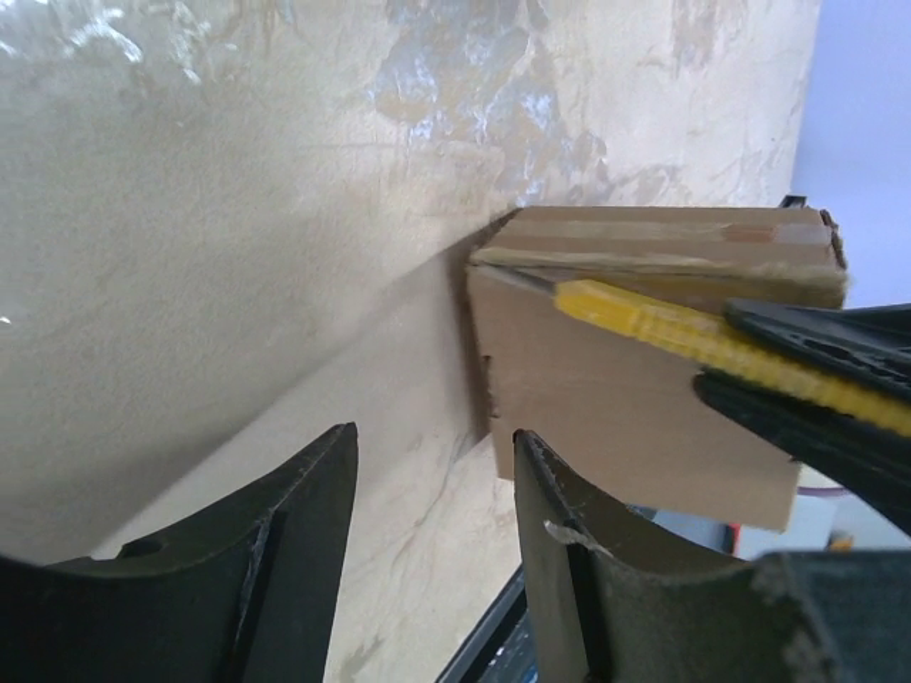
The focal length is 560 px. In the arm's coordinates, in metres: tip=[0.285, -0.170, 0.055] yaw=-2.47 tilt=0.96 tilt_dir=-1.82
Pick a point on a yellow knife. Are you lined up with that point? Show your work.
Yellow knife: at (669, 329)
Going straight down, the gripper lands at: (326, 391)
Gap right in the image ~ 0.040 m
Gap up in the image ~ 0.031 m
Image right, in the arm's axes = (cos(yaw), sin(yaw)) = (cos(-2.47), sin(-2.47)) = (-0.783, -0.622)
Image up, in the arm's axes = (-sin(yaw), cos(yaw)) = (0.622, -0.783)
Move = gap right * image right + gap up * image up = 0.040 * (-0.783, -0.622) + 0.031 * (0.622, -0.783) = (-0.012, -0.049) m
Target = tip + move = (0.285, -0.170) + (-0.012, -0.049) = (0.273, -0.219) m
Distance to move = sqrt((-0.012)**2 + (-0.049)**2) = 0.050 m
Lined up (within 0.02 m)? 0.050 >= 0.02, so no
